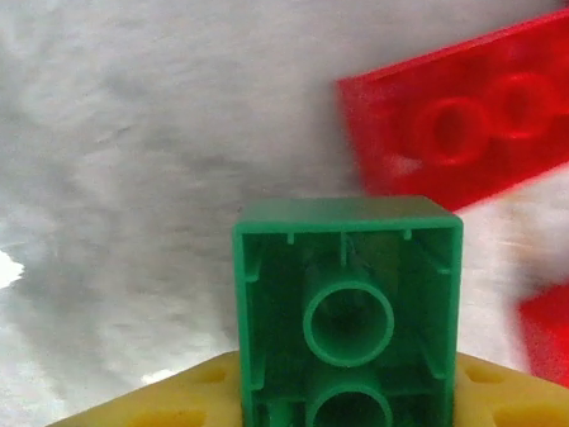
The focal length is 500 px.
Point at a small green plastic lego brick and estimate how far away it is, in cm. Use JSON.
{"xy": [349, 285], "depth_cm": 7.4}
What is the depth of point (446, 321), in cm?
7.2
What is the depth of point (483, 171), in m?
0.11
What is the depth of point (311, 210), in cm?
7.7
